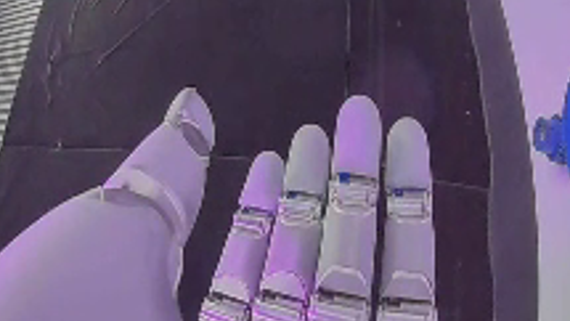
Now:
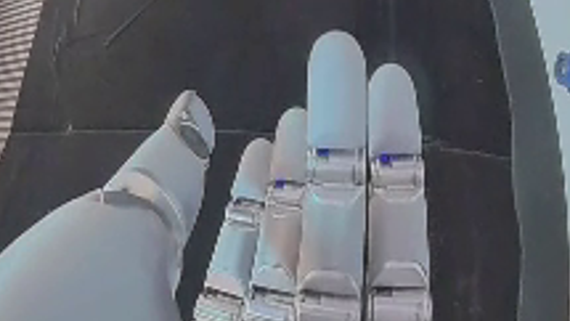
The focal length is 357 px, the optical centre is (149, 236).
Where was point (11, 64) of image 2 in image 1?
[5, 77]
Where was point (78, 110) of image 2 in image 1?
[69, 127]
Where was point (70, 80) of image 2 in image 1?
[62, 97]
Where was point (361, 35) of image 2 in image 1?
[354, 65]
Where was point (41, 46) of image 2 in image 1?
[34, 60]
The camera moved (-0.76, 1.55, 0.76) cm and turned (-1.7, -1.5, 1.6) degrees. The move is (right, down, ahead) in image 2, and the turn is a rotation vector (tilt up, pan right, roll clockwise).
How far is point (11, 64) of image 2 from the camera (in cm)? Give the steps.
In image 1: (5, 77)
Lens distortion: too large to triangulate
Estimated depth ≈ 124.3 cm
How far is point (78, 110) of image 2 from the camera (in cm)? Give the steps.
In image 1: (69, 127)
Lens distortion: too large to triangulate
Estimated depth ≈ 99.6 cm
